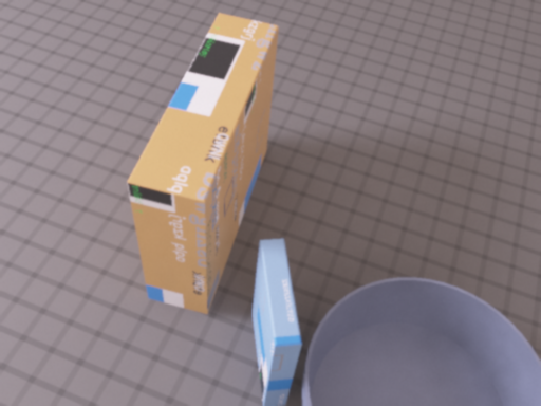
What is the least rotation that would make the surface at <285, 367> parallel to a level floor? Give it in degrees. 90
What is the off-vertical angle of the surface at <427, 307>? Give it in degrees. 10
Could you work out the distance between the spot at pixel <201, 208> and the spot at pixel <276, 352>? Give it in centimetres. 7.6
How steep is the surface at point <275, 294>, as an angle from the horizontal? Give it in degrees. 1
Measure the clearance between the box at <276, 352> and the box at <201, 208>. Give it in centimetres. 2.6
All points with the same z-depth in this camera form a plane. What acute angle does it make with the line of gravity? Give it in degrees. 52
